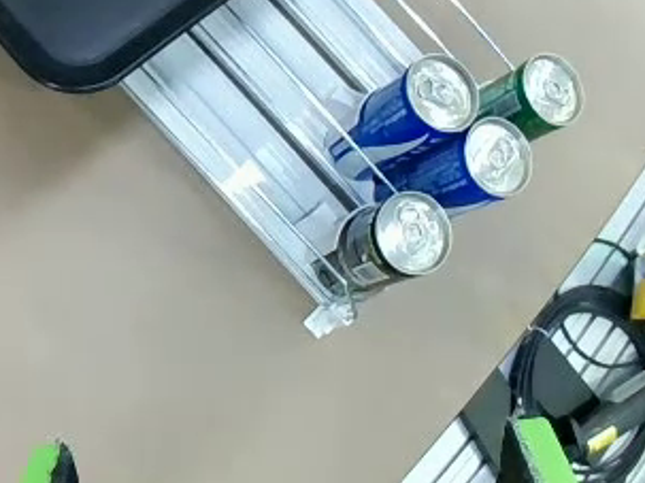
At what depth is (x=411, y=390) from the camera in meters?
0.591

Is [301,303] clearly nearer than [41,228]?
No

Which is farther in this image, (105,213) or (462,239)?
(462,239)

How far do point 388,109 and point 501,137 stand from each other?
0.075 meters

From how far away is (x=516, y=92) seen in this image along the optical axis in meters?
0.506

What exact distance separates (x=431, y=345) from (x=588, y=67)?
12.85 inches

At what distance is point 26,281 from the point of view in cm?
50.0

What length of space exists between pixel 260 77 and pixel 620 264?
1.711 ft

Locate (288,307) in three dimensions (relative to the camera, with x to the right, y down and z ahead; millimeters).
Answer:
(-24, 48, 565)

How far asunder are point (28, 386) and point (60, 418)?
0.031 metres

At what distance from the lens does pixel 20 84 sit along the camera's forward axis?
0.518 meters

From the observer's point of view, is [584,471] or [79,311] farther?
[584,471]

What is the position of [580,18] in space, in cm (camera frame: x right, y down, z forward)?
(26.1, -22.0, 72.4)

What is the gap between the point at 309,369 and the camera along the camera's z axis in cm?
56.4

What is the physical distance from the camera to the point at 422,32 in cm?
64.8

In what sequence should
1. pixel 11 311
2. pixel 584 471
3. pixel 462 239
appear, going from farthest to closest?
pixel 584 471
pixel 462 239
pixel 11 311

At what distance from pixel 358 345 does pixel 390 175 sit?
0.130 meters

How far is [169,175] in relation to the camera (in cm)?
54.7

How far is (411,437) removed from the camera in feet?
1.920

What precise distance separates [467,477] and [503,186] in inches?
15.52

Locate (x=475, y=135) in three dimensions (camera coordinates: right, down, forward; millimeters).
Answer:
(97, -66, 478)

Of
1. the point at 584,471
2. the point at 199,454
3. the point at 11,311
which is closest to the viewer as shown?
the point at 11,311

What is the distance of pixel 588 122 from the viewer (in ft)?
2.308
